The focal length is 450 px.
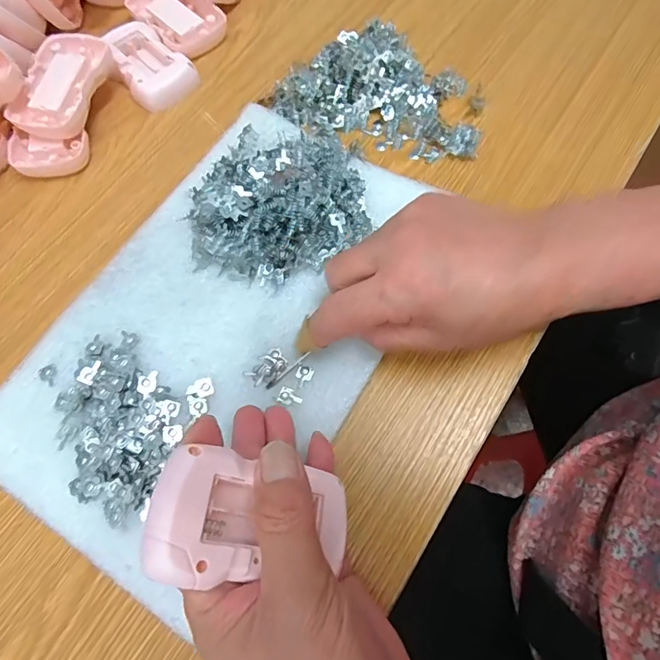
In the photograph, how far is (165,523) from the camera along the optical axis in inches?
6.53

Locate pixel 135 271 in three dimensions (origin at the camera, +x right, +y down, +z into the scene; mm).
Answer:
(-130, -39, 300)

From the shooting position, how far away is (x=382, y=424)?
26.8cm

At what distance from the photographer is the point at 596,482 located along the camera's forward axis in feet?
1.00

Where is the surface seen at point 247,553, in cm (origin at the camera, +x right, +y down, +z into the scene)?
(-3.3, 8.9, 17.9)

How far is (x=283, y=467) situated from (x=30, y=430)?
0.569 ft

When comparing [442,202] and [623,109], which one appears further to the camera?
[623,109]

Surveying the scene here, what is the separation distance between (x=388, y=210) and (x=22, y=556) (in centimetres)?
30.6

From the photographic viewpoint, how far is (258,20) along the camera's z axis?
411 millimetres

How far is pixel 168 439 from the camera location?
25.7 centimetres

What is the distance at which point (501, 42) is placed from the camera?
1.276 ft

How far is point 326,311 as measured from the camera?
0.781 ft

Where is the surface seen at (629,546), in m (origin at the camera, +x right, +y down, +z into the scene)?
(0.173, 0.125, 0.259)

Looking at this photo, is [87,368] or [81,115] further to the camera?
[81,115]

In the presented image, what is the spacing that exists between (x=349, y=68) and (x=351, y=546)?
0.35 metres

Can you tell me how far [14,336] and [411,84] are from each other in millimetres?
341

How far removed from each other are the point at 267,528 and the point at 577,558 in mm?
229

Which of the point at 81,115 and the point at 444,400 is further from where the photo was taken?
the point at 81,115

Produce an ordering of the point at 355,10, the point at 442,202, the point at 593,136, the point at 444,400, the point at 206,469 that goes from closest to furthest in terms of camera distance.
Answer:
the point at 206,469 → the point at 442,202 → the point at 444,400 → the point at 593,136 → the point at 355,10

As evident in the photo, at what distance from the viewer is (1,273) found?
31.1cm

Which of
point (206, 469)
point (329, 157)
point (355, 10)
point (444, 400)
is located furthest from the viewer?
point (355, 10)

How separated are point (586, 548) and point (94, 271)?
37.2 centimetres

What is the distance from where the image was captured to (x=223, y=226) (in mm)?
294
